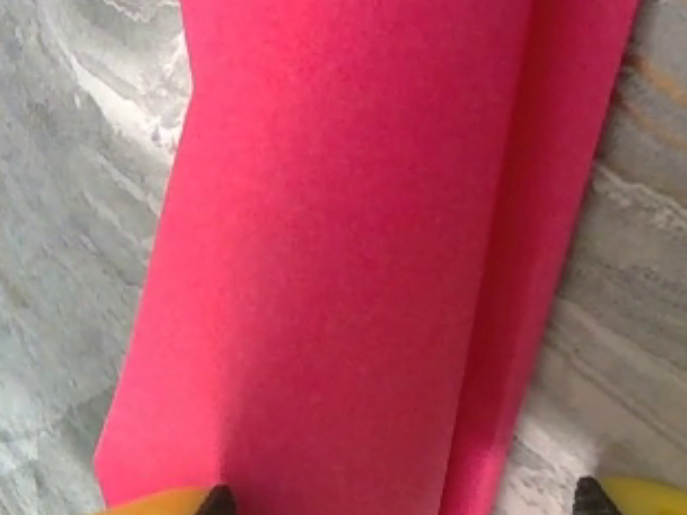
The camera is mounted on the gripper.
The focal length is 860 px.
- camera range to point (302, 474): 0.092 m
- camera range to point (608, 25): 0.073 m
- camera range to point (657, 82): 0.073 m
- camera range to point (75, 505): 0.233 m
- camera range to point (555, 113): 0.079 m
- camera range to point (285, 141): 0.079 m
